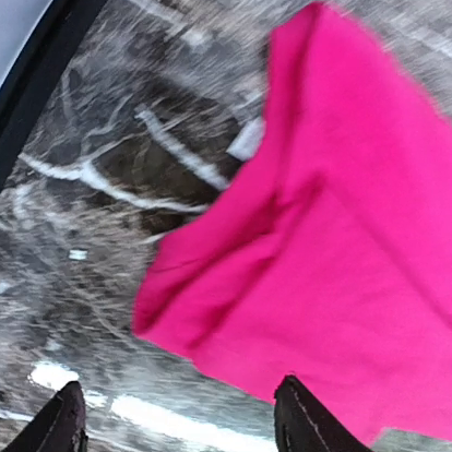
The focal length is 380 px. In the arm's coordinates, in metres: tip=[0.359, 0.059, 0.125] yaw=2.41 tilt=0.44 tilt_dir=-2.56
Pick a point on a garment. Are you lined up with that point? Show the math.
Garment: at (358, 265)
Where the gripper would land: (156, 300)
Gap right in the picture ≈ 0.121 m
Gap up in the picture ≈ 0.012 m
Picture right, in the arm's axes = (cos(yaw), sin(yaw)) = (cos(2.41), sin(2.41)) = (-0.744, 0.668)
Picture up, in the arm's axes = (-sin(yaw), cos(yaw)) = (-0.668, -0.744)
Move = gap right × picture right + gap up × picture up = 0.121 × (-0.744, 0.668) + 0.012 × (-0.668, -0.744) = (-0.098, 0.072) m
Target = tip + move = (0.359, 0.059) + (-0.098, 0.072) = (0.261, 0.131) m
Distance to move = √((-0.098)² + 0.072²) = 0.122 m
Lined up (within 0.02 m)? 0.122 ≥ 0.02, so no
